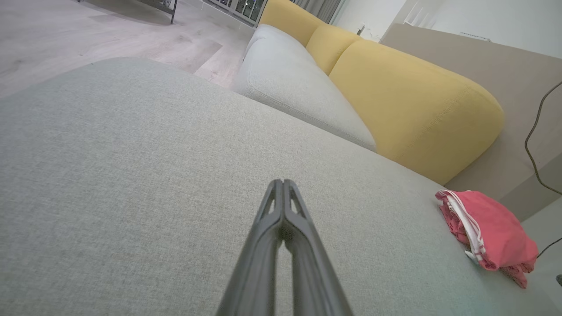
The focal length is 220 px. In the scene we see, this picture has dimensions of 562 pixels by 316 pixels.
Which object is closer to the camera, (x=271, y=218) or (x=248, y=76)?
(x=271, y=218)

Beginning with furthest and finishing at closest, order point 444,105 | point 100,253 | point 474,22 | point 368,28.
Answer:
point 368,28
point 474,22
point 444,105
point 100,253

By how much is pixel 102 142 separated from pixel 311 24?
2.43 m

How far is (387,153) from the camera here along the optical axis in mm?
795

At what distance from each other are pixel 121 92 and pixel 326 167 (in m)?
0.33

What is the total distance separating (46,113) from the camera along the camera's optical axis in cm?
21.4

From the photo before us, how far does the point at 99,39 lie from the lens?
108.9 cm

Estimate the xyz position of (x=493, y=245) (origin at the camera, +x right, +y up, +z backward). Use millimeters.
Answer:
(372, -164, -351)

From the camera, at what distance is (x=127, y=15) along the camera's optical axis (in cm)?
152.1

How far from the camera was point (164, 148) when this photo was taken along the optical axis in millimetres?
241

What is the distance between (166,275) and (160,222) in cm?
4.3

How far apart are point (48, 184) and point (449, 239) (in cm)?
55.4

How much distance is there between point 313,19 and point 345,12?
2.088 ft

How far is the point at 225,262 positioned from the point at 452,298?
312 mm

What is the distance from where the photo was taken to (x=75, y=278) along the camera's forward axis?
0.14 meters

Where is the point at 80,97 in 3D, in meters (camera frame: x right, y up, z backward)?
(-0.243, 0.066, -0.252)

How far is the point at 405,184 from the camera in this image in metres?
0.47

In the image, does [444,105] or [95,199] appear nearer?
[95,199]

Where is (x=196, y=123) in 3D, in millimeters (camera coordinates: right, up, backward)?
(-118, 40, -301)

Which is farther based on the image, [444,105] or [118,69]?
[444,105]

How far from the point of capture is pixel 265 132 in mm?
364

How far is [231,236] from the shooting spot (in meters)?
0.20

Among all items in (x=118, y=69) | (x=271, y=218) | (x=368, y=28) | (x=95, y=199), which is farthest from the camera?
(x=368, y=28)
